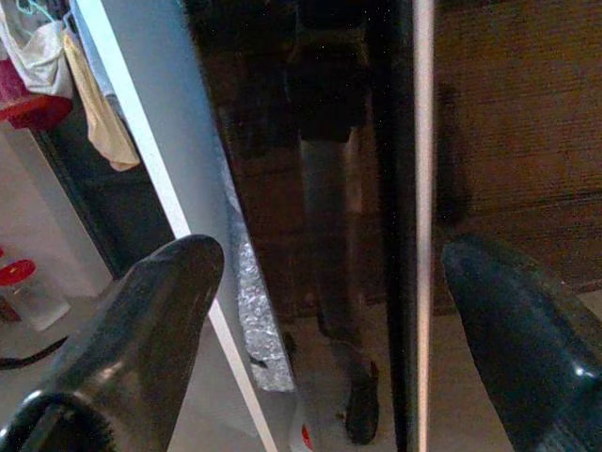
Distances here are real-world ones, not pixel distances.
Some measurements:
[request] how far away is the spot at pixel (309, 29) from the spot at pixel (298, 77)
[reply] 1.1 centimeters
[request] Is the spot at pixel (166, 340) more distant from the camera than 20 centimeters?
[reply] No
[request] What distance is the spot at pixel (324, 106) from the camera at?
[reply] 9.6 centimeters
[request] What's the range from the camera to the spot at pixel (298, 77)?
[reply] 9.3 centimeters
